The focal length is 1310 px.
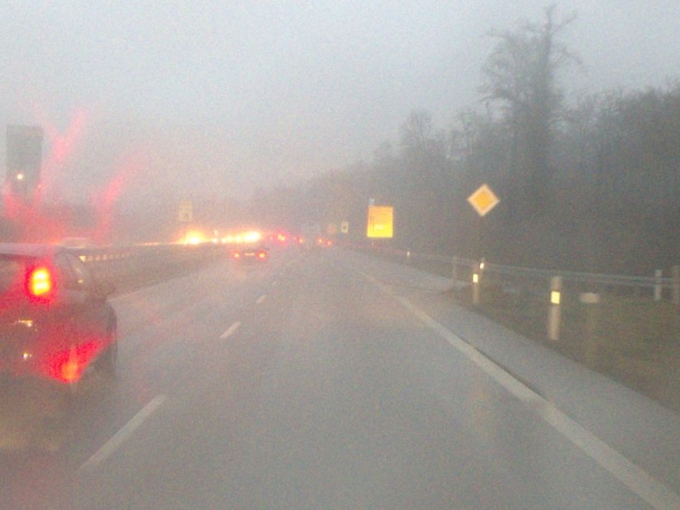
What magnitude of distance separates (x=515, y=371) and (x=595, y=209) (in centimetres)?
438

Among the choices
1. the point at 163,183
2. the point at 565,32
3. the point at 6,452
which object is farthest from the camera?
the point at 163,183

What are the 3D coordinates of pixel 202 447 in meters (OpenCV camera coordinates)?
(-1.01, 1.35, 9.68)

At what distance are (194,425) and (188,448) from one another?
154 cm

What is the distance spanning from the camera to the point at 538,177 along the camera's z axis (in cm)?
3293

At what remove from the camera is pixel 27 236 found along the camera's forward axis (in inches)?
425

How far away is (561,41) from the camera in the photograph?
107 ft

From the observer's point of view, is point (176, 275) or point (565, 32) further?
point (176, 275)

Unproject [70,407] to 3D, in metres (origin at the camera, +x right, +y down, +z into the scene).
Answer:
(-2.25, 1.21, 10.97)

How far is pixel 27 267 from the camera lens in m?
11.0

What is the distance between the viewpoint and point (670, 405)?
42.4ft

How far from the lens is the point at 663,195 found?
4191cm

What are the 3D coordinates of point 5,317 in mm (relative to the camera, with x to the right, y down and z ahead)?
(-2712, 481, 10684)

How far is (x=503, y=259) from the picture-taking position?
3304 cm

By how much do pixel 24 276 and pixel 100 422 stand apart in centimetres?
135

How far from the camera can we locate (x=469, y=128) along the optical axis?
1299 inches

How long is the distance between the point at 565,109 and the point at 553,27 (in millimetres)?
1963

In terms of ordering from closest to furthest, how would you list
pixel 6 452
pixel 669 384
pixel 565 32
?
1. pixel 6 452
2. pixel 669 384
3. pixel 565 32

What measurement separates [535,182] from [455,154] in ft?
6.89

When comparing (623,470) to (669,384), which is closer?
(623,470)

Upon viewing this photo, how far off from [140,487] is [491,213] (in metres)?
25.6

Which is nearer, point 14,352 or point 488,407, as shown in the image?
point 14,352

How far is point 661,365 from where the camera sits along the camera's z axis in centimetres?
1724
